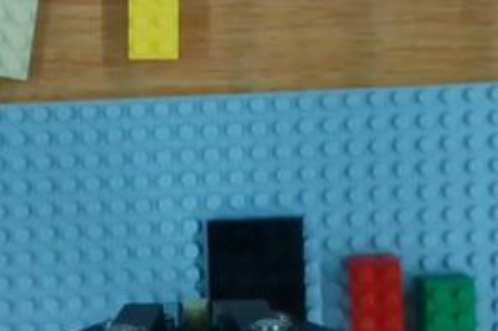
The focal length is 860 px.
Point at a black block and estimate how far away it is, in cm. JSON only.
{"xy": [255, 246], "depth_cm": 28.0}
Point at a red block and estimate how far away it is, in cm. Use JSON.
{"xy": [377, 299], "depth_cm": 27.9}
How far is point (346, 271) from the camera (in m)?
0.283
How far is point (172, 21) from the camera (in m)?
0.272
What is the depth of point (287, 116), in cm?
28.5
